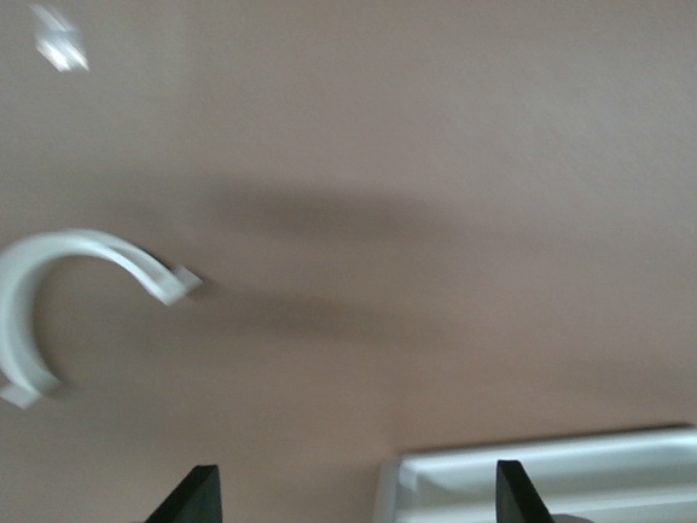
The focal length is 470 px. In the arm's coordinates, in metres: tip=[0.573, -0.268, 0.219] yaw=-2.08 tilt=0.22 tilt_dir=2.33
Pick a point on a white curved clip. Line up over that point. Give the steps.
White curved clip: pixel (25, 262)
Where the gripper would land: (394, 292)
Offset right in the picture ≈ -0.295 m
Offset up in the picture ≈ 0.031 m
Picture right, in the arm's axes = (cos(yaw), sin(yaw)) = (cos(-2.08), sin(-2.08)) = (-0.487, -0.873)
Picture up, in the arm's axes = (-sin(yaw), cos(yaw)) = (0.873, -0.487)
Move = offset right * picture right + offset up * picture up = -0.295 * (-0.487, -0.873) + 0.031 * (0.873, -0.487) = (0.171, 0.242) m
New position = tip + move = (0.573, -0.268) + (0.171, 0.242) = (0.744, -0.026) m
Length of the move = sqrt(0.171^2 + 0.242^2) = 0.296 m
Lined up already (within 0.02 m)? 0.296 >= 0.02, so no
